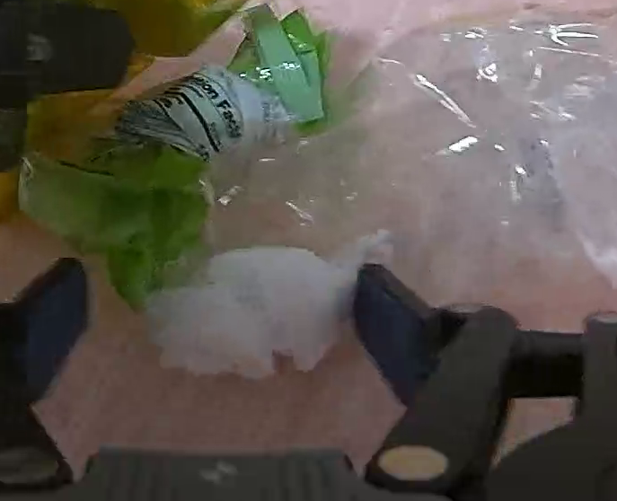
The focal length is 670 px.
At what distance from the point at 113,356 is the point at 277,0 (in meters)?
0.246

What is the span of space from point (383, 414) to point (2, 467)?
113 mm

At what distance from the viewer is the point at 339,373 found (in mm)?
170

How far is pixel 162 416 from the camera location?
163 mm

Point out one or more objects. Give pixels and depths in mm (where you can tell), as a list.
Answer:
- green tissue pack wrapper (175,160)
- white crumpled tissue (251,317): 139 mm
- big clear plastic bag (579,133)

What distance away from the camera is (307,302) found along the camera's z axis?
138mm

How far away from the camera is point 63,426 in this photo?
0.161m

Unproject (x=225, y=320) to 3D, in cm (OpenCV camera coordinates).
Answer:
(-1.7, 1.5, 13.9)

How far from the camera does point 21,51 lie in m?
0.091

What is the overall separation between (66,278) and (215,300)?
34 millimetres

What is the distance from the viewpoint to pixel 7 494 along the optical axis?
2.15 inches

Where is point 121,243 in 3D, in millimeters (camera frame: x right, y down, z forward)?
(-43, -1, 151)

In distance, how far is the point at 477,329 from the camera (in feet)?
0.302

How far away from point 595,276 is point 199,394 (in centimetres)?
11.1

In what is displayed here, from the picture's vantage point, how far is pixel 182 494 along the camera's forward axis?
5.7 centimetres
